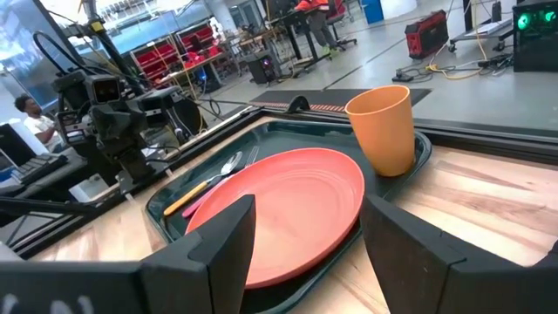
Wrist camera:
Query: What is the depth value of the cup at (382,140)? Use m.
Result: 0.338 meters.
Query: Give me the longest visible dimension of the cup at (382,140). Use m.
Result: 0.117 meters.
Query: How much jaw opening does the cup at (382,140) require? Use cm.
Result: 6.7 centimeters.
